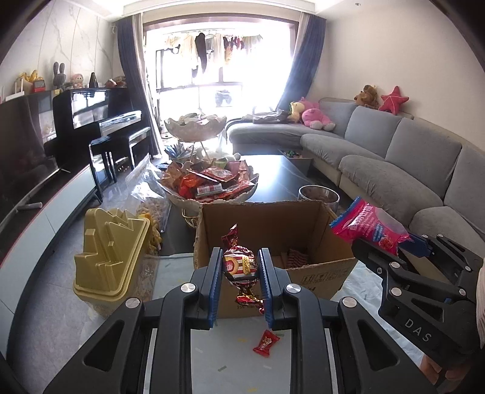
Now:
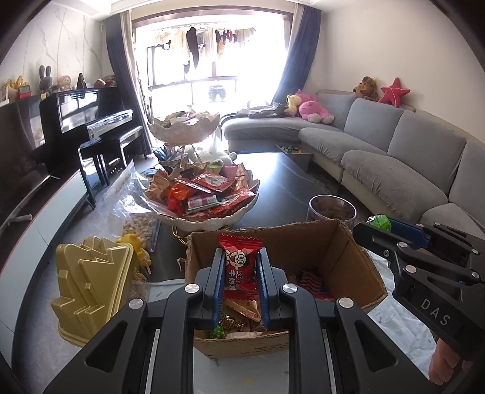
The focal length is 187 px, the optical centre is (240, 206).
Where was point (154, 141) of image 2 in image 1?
[161, 142]
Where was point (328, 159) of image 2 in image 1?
[326, 163]
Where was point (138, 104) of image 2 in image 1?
[146, 106]
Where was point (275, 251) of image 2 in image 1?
[269, 229]
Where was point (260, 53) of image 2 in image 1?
[266, 60]
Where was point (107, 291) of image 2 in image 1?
[126, 251]
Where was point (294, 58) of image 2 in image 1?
[298, 66]
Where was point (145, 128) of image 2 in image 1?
[153, 129]
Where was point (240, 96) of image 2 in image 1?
[246, 101]
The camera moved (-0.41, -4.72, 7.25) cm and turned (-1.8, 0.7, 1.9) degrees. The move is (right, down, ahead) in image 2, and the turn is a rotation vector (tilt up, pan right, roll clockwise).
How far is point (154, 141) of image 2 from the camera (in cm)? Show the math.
In image 1: (161, 142)
Lens distortion: too large to triangulate
Depth ≈ 227.0 cm
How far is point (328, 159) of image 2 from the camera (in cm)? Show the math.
In image 1: (326, 163)
Lens distortion: too large to triangulate
Depth ≈ 133.2 cm
